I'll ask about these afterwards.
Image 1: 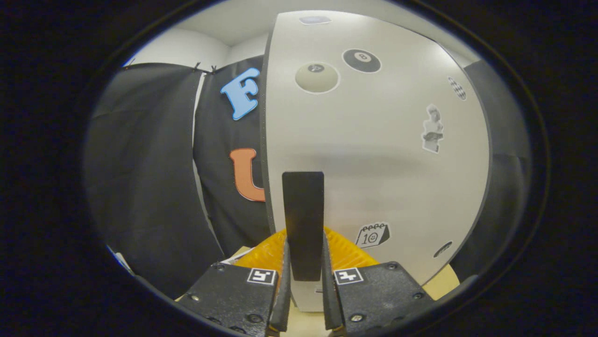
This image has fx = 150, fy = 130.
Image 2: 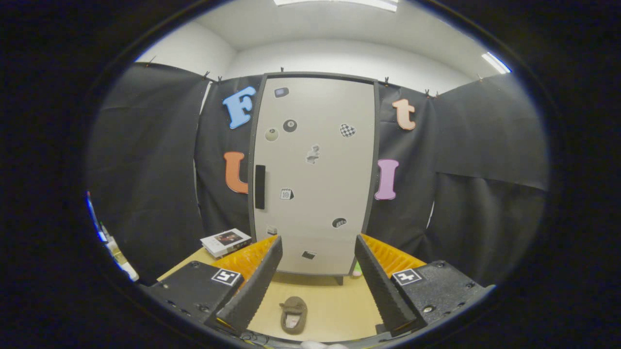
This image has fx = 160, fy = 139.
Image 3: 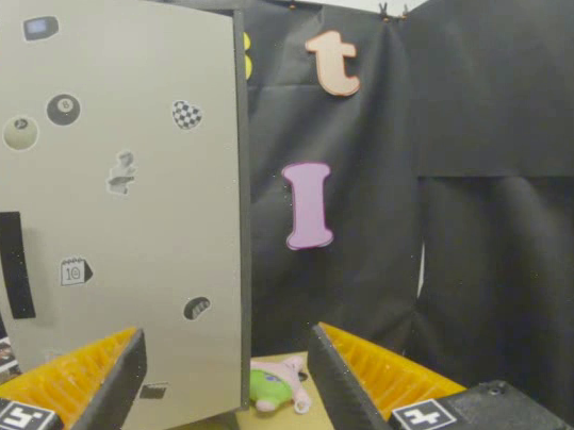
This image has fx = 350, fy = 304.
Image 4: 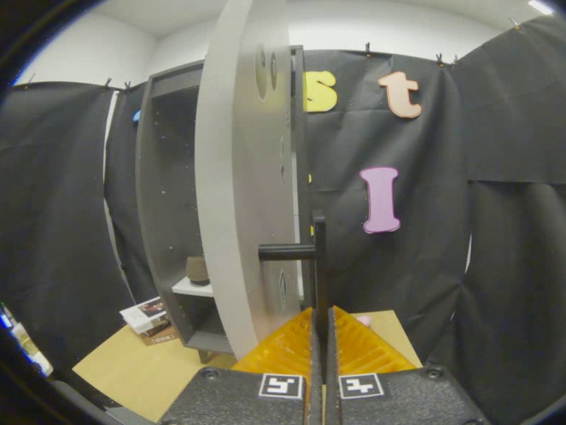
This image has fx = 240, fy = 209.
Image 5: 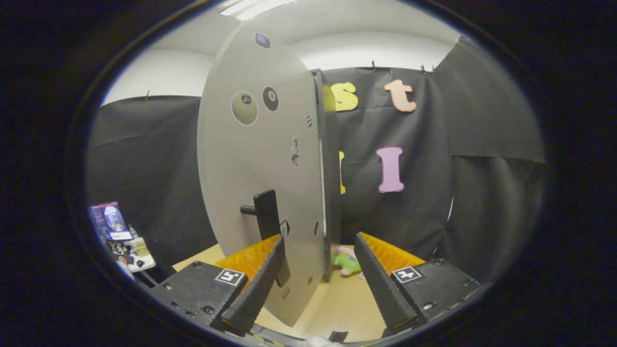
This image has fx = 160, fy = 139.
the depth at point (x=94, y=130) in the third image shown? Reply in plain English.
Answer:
Estimated at 382 mm.
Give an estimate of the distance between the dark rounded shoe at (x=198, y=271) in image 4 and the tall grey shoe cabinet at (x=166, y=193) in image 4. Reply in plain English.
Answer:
Around 244 mm.
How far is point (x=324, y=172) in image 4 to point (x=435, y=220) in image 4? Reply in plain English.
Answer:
561 mm
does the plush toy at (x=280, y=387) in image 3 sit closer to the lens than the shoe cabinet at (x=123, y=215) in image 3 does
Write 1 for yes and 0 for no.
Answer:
0
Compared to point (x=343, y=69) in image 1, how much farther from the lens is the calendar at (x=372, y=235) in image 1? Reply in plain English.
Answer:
Roughly 30 mm.
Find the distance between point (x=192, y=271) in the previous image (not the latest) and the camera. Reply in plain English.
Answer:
Its depth is about 572 mm.
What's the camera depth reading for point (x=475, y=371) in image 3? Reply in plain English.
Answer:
It's 961 mm away.
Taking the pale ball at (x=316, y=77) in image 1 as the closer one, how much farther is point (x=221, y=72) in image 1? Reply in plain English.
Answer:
Just about 620 mm.
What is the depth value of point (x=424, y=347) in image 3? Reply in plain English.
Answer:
The depth is 1225 mm.
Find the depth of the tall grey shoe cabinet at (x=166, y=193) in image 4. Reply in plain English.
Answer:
The camera is 584 mm from the tall grey shoe cabinet at (x=166, y=193) in image 4.
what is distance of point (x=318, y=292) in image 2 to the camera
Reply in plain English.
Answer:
Roughly 523 mm from the viewpoint.
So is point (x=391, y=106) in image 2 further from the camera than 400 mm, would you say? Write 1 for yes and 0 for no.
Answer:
1
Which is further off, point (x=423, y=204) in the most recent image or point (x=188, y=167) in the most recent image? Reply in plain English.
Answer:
The farther one is point (x=188, y=167) in the most recent image.
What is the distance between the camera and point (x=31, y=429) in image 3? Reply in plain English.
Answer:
That's 55 mm.
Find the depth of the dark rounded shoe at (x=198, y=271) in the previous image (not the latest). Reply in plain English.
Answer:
574 mm or so.
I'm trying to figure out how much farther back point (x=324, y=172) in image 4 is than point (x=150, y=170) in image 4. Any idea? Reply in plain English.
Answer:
Point (x=324, y=172) in image 4 is 451 mm farther back.
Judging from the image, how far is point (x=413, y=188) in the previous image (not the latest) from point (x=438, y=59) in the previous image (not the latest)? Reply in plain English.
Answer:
Roughly 875 mm in a straight line.
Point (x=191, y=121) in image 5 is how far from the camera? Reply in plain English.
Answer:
Estimated at 979 mm.
